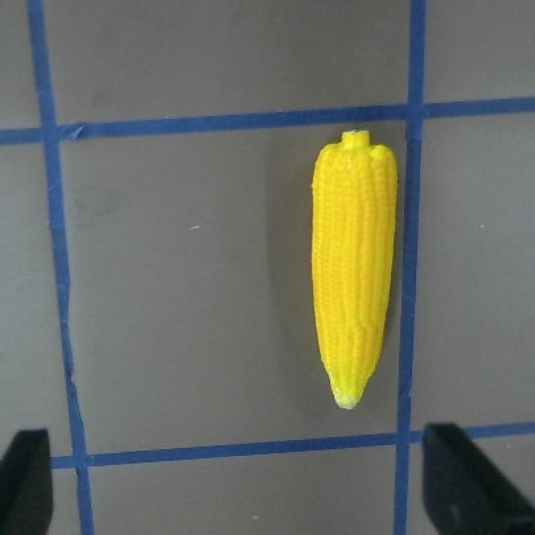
Q1. Does the corn fit in 20 millimeters of space side to side? (yes/no)
A1. No

Q2. How far away from the viewer does the corn sit? I need it in mm.
A2. 358

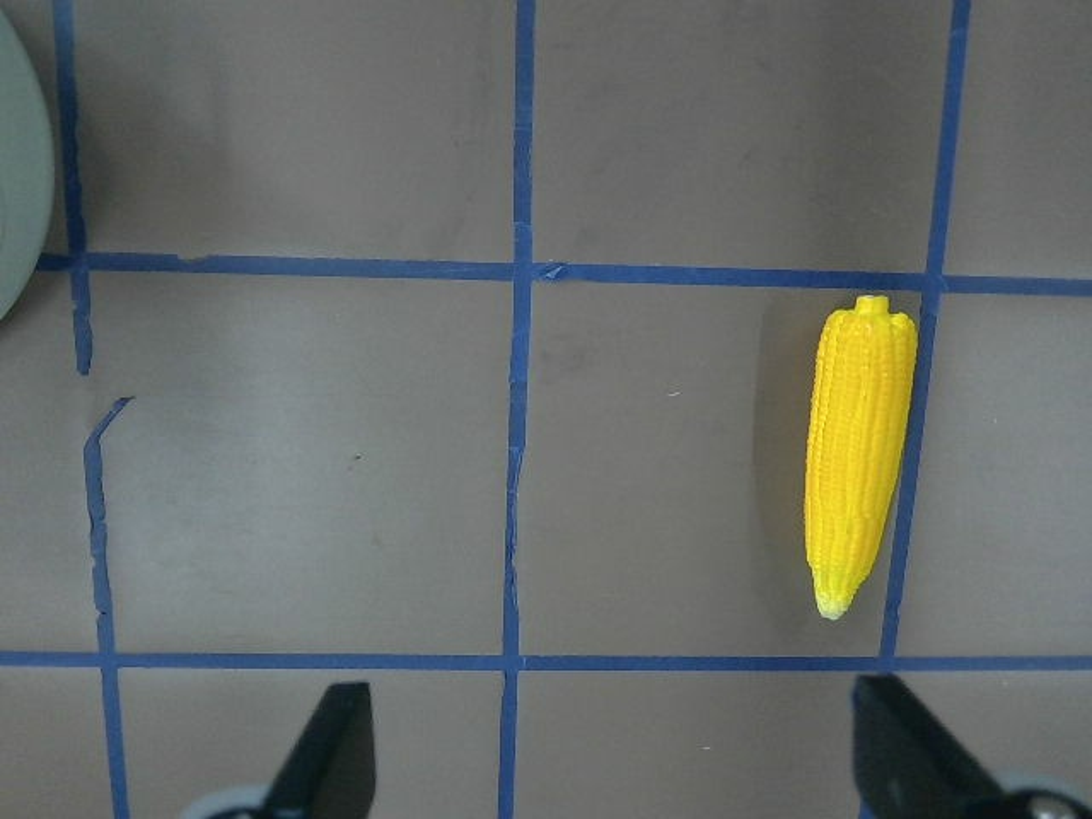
Q3. How far away from the viewer does the corn sit? I need it in mm.
A3. 415

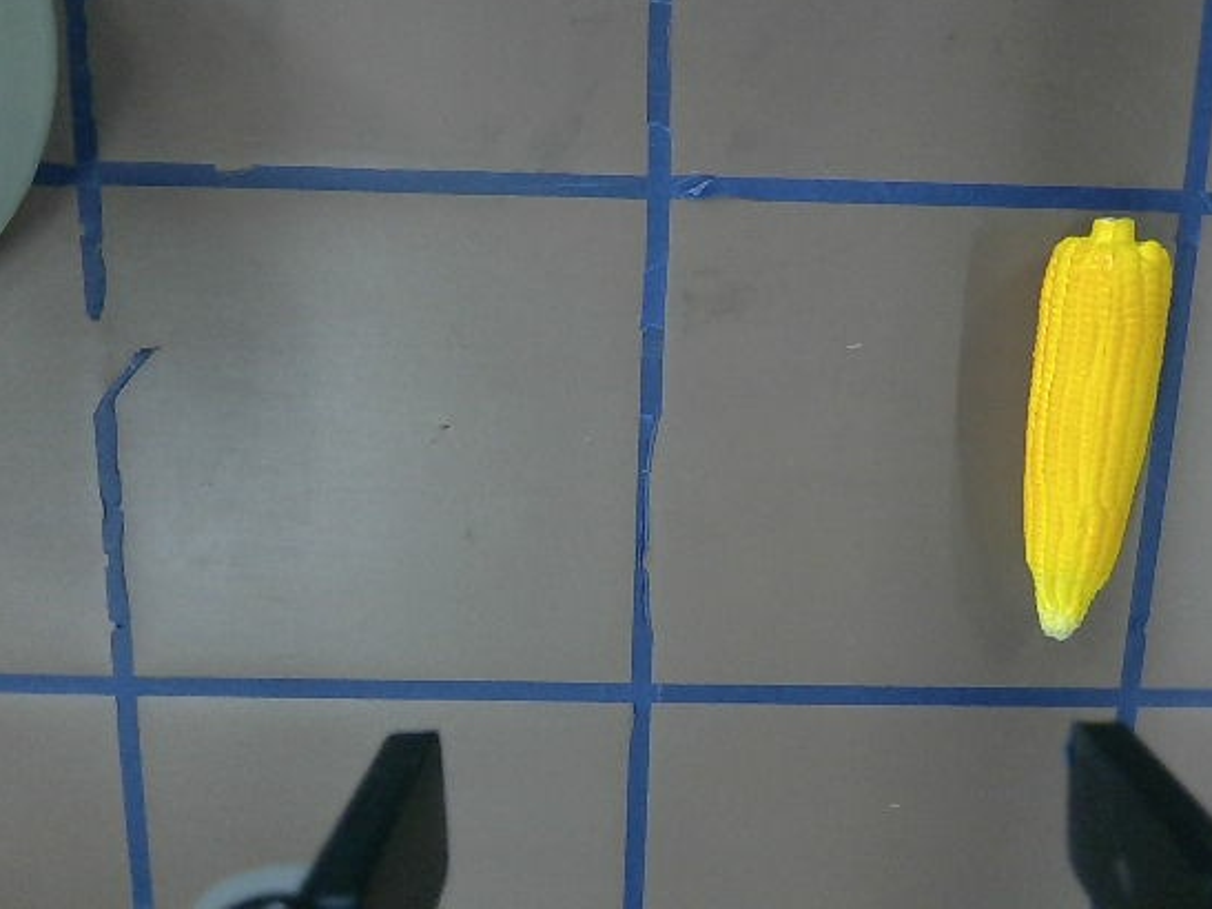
Q4. How far away from the viewer does the corn sit? I need it in mm.
A4. 415

